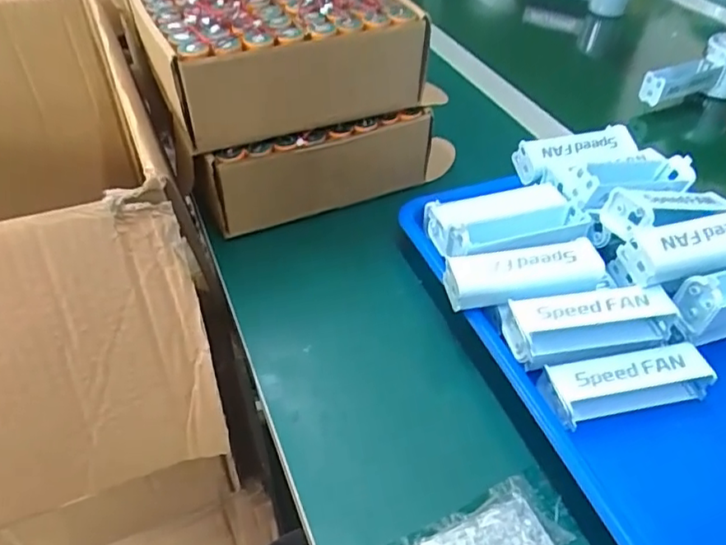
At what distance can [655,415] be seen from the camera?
14.55 inches

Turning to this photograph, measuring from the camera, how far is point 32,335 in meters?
0.34

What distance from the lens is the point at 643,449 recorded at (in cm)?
36.5

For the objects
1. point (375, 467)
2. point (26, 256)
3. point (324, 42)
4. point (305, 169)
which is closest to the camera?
point (26, 256)

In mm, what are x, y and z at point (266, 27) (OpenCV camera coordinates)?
(-65, -164, 395)

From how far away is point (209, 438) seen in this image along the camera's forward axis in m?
0.39

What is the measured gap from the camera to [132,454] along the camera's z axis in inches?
14.82

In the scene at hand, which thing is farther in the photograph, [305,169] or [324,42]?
[305,169]

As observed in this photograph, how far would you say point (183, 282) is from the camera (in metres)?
0.37

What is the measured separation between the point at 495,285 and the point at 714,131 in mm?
506

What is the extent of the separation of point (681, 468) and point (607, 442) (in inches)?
1.95

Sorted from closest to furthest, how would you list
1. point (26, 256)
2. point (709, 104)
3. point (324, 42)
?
point (26, 256) < point (324, 42) < point (709, 104)

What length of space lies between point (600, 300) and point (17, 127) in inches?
24.87

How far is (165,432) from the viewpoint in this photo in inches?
15.07

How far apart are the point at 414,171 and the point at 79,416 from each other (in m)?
0.33

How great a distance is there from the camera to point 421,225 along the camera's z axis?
1.572ft

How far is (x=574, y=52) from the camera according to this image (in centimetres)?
89.2

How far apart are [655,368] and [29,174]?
0.68m

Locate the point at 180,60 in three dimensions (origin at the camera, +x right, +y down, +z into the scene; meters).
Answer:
(-0.121, -0.140, 0.390)

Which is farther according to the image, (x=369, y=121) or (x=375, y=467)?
(x=369, y=121)

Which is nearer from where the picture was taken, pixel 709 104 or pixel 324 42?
pixel 324 42

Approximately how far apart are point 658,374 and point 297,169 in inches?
11.61

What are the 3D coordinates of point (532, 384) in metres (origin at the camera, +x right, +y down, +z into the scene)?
(0.111, 0.073, 0.384)
